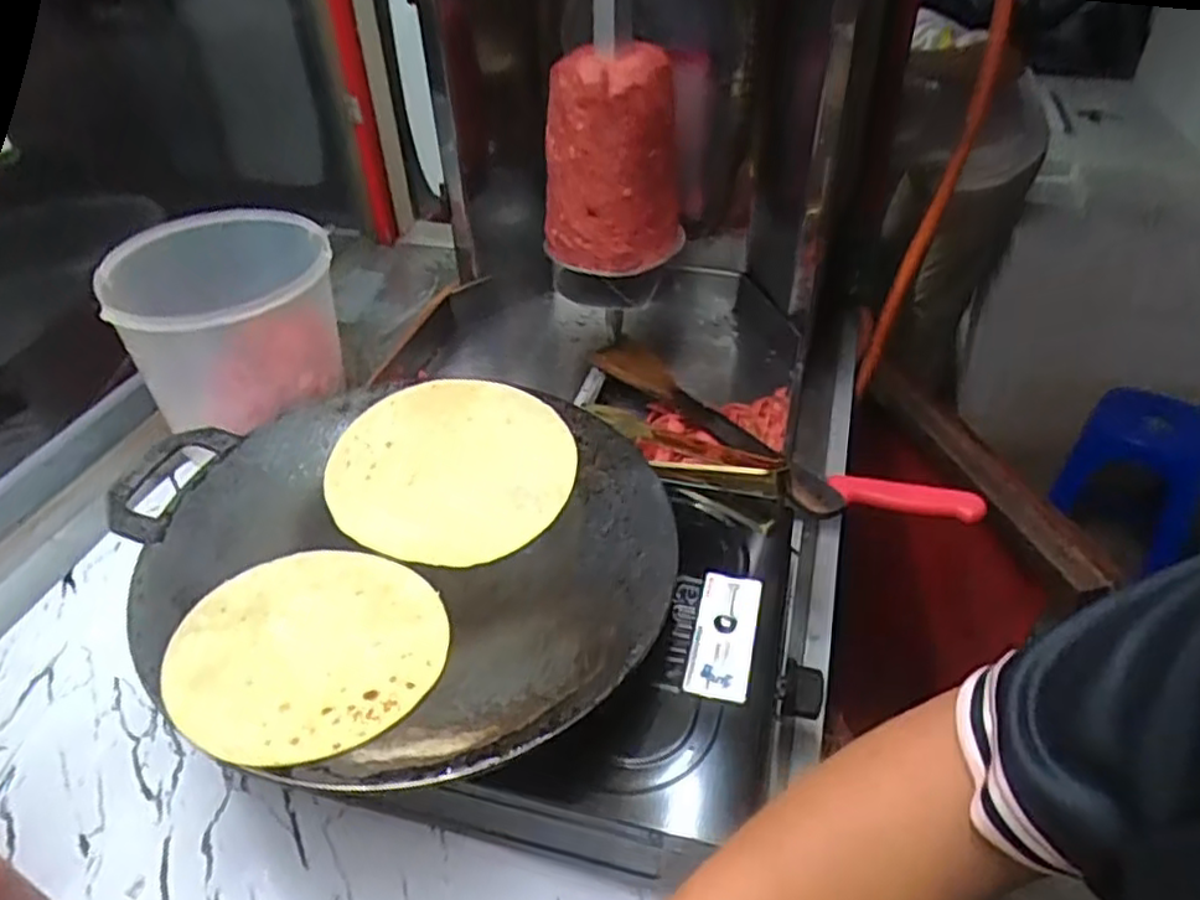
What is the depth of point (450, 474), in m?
0.576
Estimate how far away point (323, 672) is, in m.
0.454
